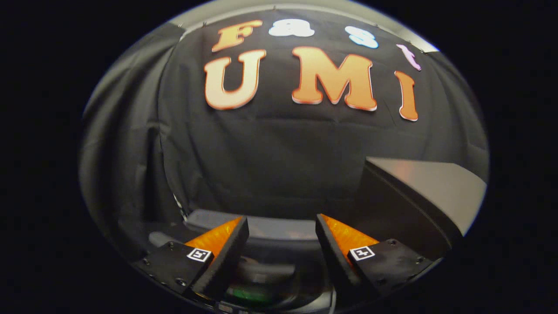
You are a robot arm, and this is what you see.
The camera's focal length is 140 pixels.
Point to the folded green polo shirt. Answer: no folded green polo shirt in view
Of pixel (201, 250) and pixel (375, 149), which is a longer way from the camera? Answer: pixel (375, 149)
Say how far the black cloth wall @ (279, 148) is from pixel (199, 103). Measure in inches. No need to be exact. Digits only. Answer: 18
